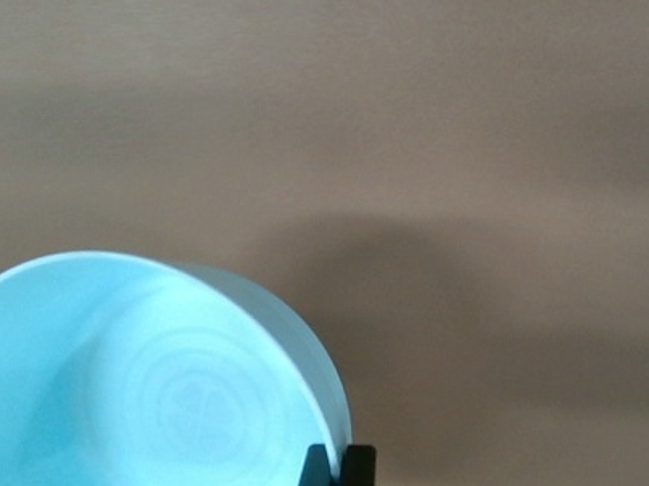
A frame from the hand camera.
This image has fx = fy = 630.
how far away is the spot at pixel 298,415 from the camera in this shot
A) 4.7 inches
B) 7.3 inches
C) 3.0 inches
B
Depth estimate for the bowl at 110,417, please.
A) 7.8 inches
B) 3.5 inches
C) 2.4 inches
D) 5.2 inches
A
how far away is the spot at pixel 186,103 from the spot at pixel 396,89
A) 8.3 inches
B) 5.2 inches
C) 3.3 inches
C
Give me the depth of the spot at pixel 396,89.
A) 8.9 inches
B) 13.5 inches
A
Is the spot at pixel 186,103 out past 20 inches from the camera?
A) No
B) Yes
A
